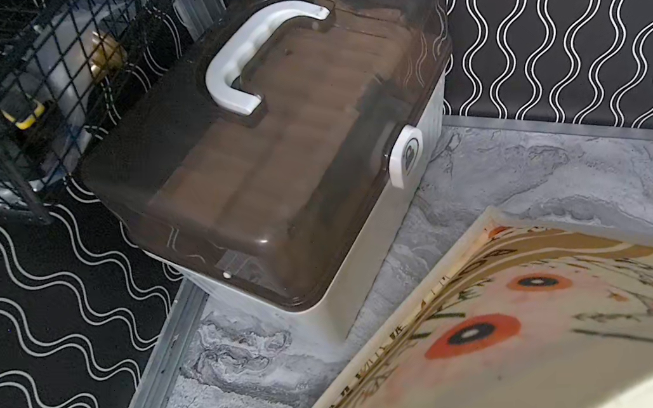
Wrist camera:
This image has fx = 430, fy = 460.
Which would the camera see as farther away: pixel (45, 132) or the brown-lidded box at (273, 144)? Farther: the brown-lidded box at (273, 144)
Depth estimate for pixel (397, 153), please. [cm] Estimated at 37 cm.
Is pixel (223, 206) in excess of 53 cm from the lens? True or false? False
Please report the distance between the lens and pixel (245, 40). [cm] I'd estimate 40 cm.
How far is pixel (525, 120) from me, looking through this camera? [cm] I'd estimate 57 cm.
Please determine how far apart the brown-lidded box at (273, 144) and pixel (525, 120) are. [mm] Just about 404 mm.
